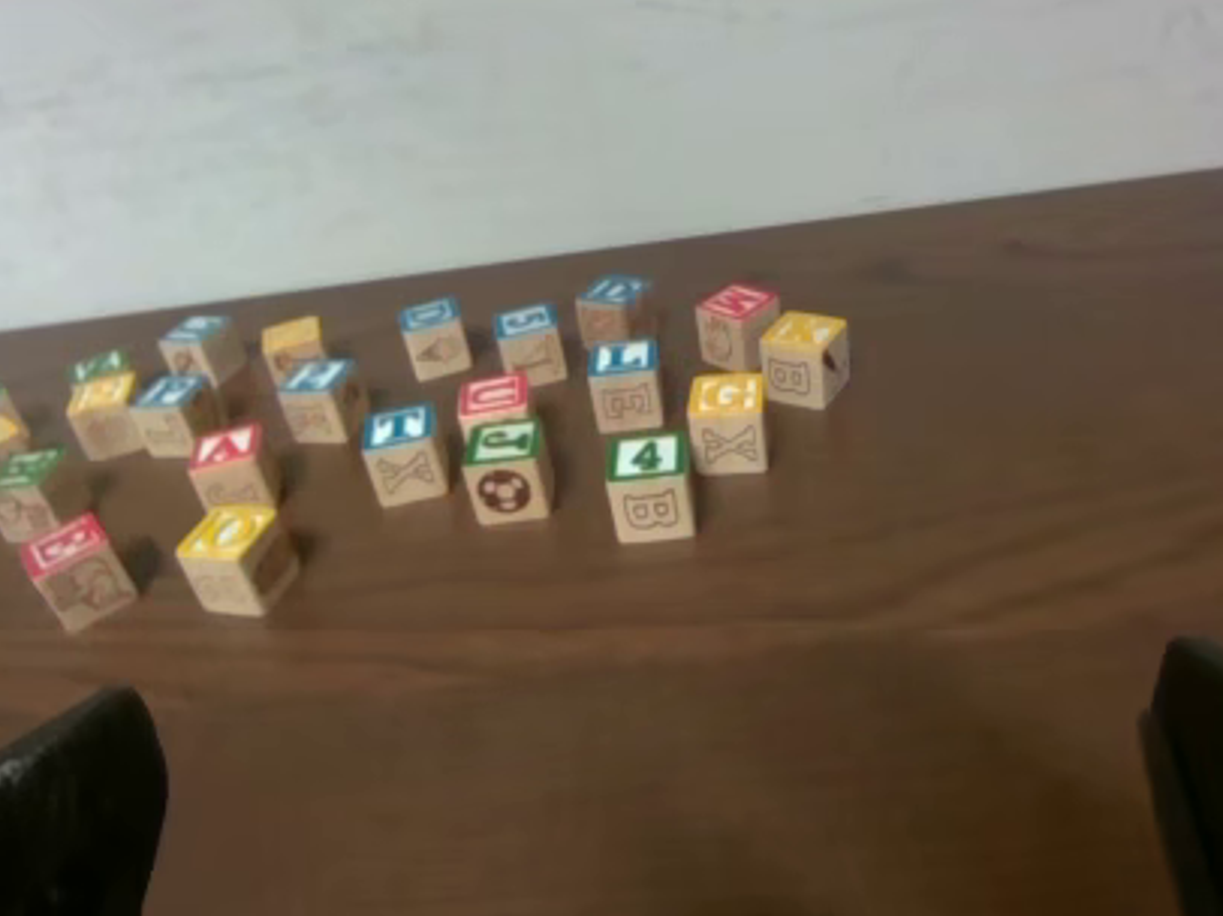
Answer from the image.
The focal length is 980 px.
- Relative to the cube near (805, 341), is the block near (652, 507) up or down in the image?
(1) down (2) up
- (1) down
- Give the horizontal direction the cube near (805, 341) has to move in to be centred in the image.
(1) left (2) right
- (1) left
- Does the width of the block near (652, 507) exceed 0.02 m?
(1) No (2) Yes
- (2) Yes
- width of the cube near (805, 341) more than 0.088 m?
(1) Yes (2) No
- (2) No
